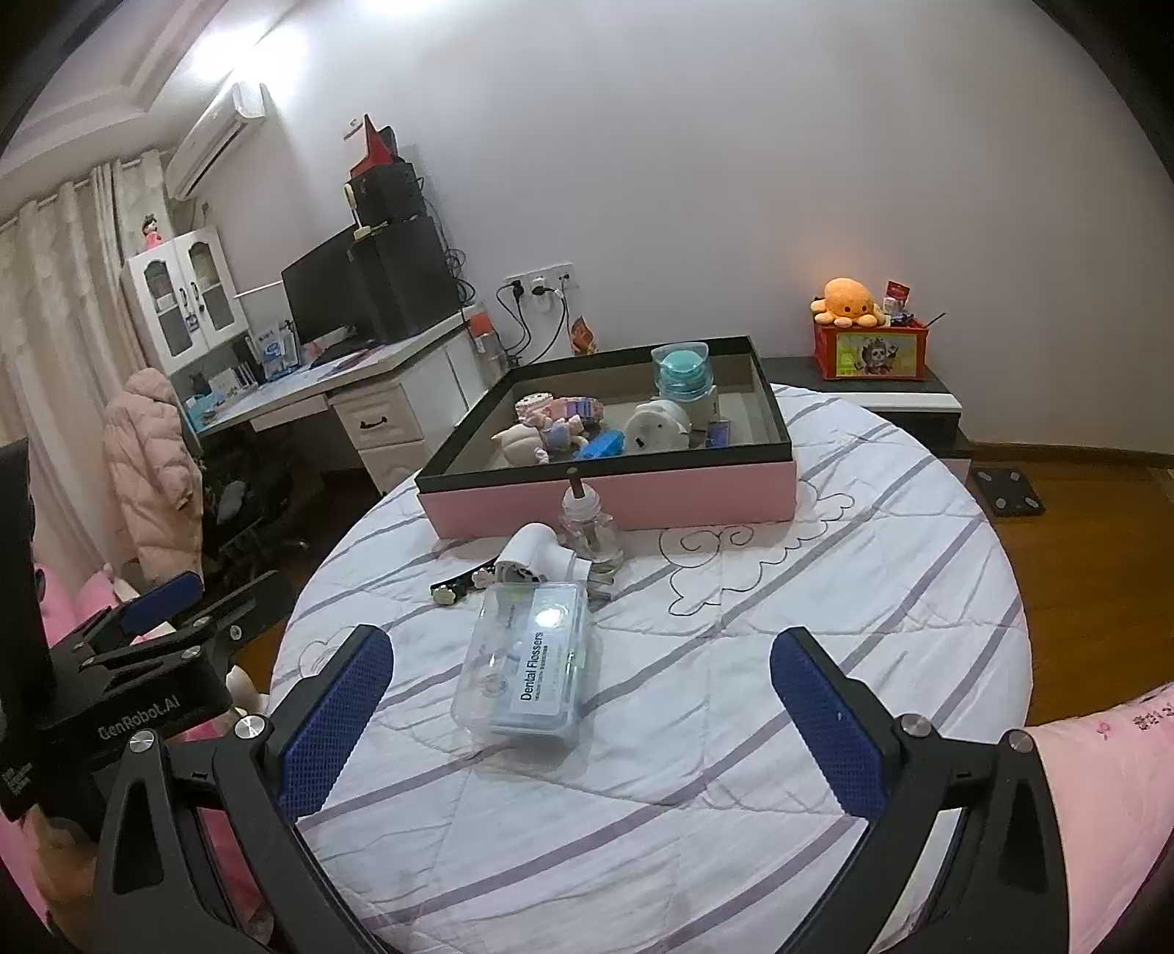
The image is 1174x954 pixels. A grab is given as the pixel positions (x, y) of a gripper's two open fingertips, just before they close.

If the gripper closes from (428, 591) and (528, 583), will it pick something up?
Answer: No

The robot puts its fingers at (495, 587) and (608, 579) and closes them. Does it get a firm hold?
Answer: Yes

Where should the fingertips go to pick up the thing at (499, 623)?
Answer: [[470, 627], [612, 623]]

